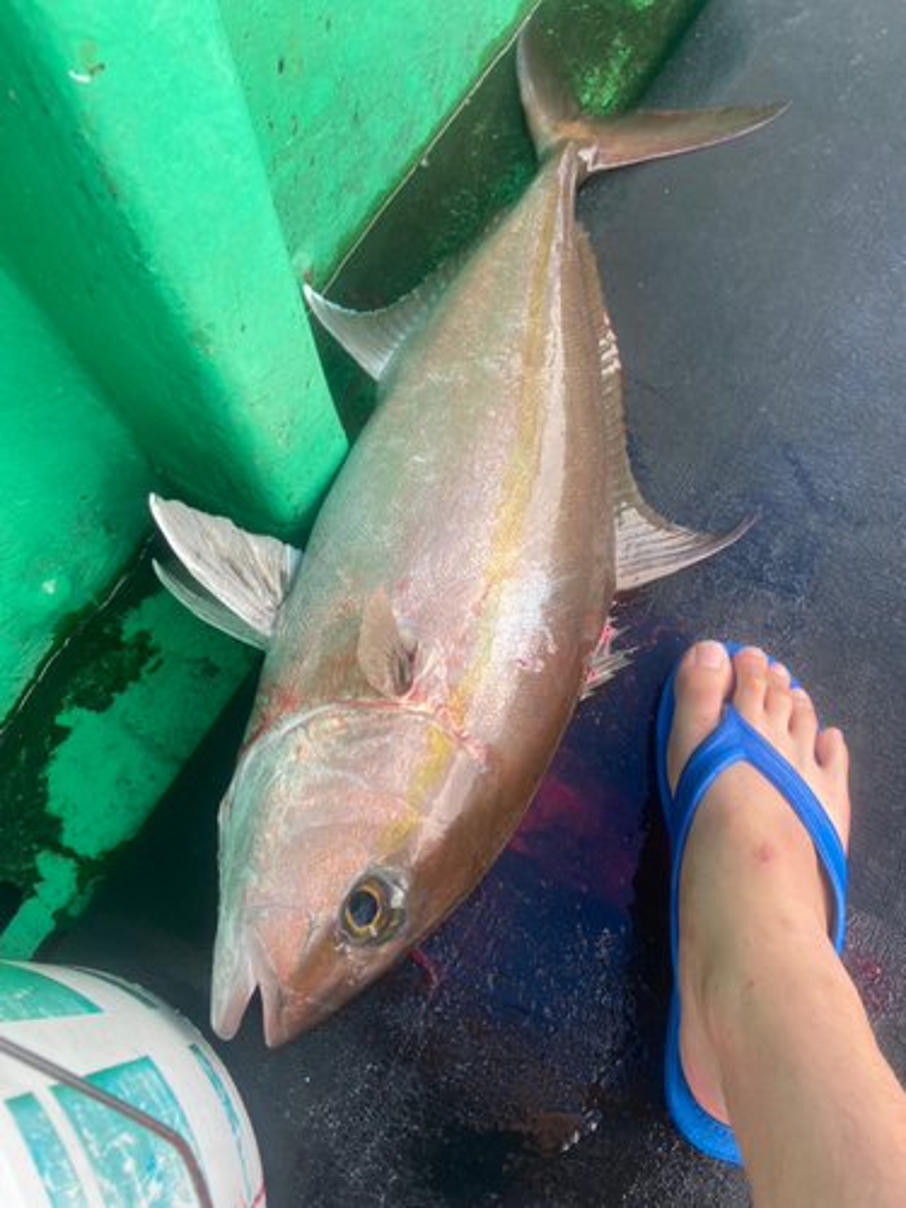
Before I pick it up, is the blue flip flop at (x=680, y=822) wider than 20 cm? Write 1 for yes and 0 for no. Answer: 0
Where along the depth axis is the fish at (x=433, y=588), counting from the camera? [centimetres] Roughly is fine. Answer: 45 cm.
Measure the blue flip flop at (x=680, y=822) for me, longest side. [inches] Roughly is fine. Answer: 11 in.
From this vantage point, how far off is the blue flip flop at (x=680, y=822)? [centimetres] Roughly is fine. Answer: 54 cm.
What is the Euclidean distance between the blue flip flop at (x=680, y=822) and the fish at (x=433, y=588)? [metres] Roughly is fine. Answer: 0.21 m.
